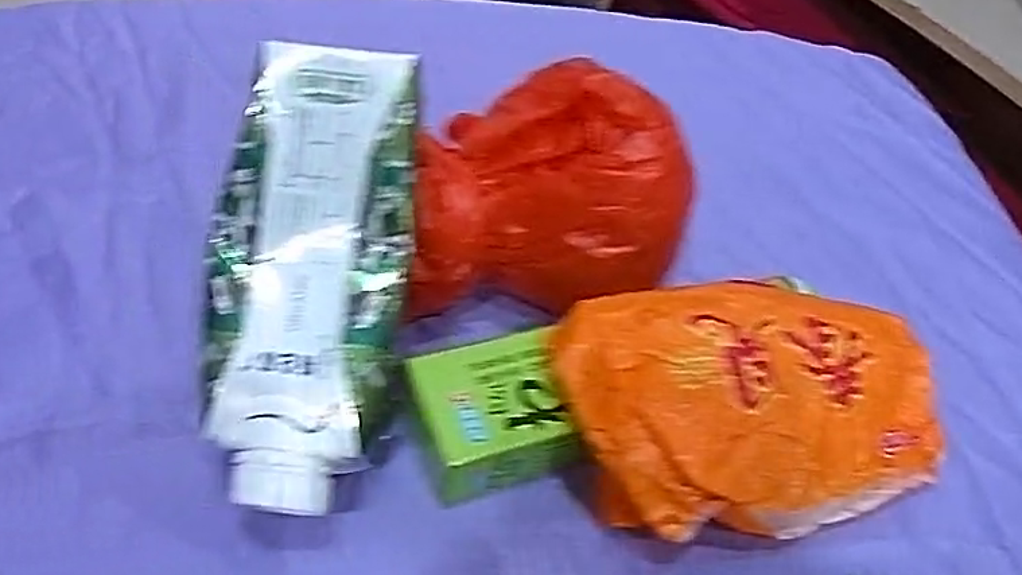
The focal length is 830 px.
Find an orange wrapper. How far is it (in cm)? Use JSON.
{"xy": [758, 408], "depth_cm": 24.4}
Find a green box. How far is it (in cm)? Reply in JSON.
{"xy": [489, 401], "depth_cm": 24.2}
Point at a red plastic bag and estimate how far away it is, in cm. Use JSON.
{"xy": [579, 171], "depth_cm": 25.3}
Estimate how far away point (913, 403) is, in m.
0.283
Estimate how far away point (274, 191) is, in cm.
21.3
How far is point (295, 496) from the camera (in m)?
0.207
